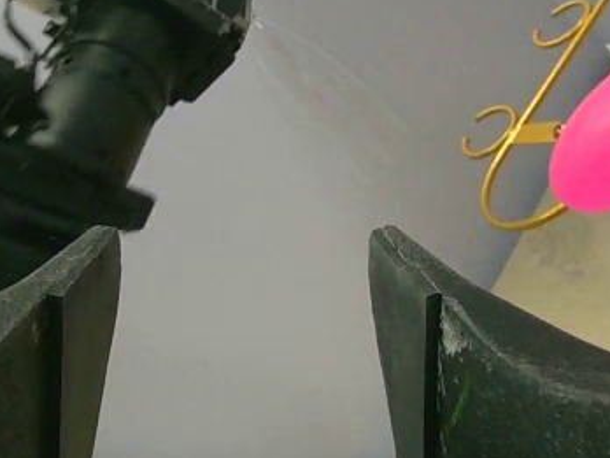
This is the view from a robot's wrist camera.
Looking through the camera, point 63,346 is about 0.103 meters away.
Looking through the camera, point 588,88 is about 0.959 meters away.
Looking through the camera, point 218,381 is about 0.774 meters away.
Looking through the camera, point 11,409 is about 0.082 meters away.
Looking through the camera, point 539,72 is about 0.930 meters away.
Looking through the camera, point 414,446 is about 0.116 meters away.
